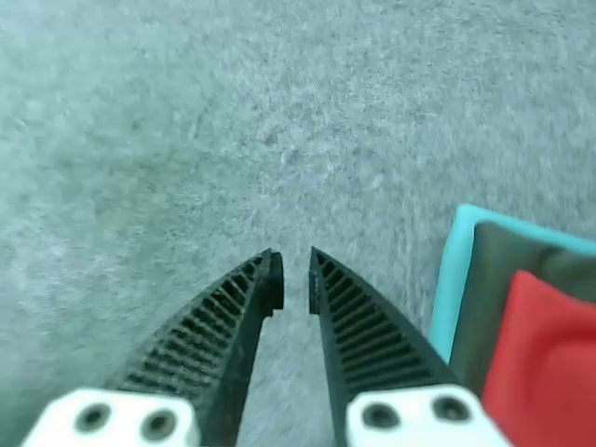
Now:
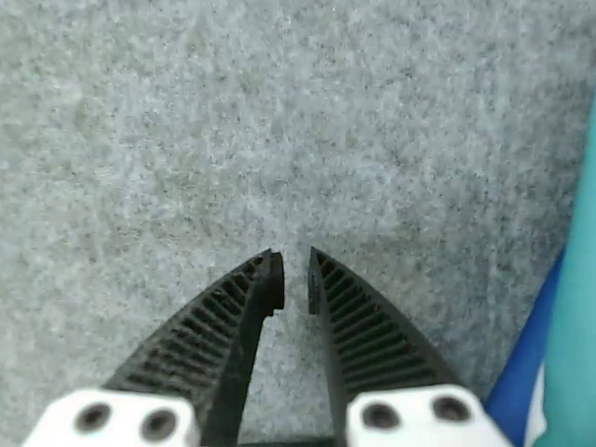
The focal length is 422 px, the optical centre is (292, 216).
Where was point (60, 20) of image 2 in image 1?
[187, 210]
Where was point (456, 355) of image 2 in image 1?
hidden
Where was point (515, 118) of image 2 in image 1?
[416, 255]
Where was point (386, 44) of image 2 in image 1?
[349, 220]
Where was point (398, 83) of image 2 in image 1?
[357, 239]
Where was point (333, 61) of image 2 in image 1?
[324, 229]
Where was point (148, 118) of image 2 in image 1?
[230, 258]
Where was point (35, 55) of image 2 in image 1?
[173, 227]
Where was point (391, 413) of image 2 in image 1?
on the gripper
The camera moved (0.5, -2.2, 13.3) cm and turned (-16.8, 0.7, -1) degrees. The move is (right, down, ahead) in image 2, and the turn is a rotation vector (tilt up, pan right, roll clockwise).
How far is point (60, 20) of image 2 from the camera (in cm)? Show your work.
In image 1: (187, 210)
Lens distortion: small
Corrected for the turn = (187, 210) rotated by (16.8, -0.7, 1) degrees = (177, 80)
Parallax in x = 177 − 60 = 117 px
Pixels from centre = 177 − 292 = -115 px
Depth = (focal length × move right − pixels from centre × move ahead) / parallax = (422 × 0.5 − (-115) × 13.3) / 117 = (211 − (-1529.5)) / 117 = 1740.5 / 117 = 14.9 cm
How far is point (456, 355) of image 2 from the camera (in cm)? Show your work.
In image 1: hidden, so can't triangulate
Depth by eye ≈ 13.4 cm
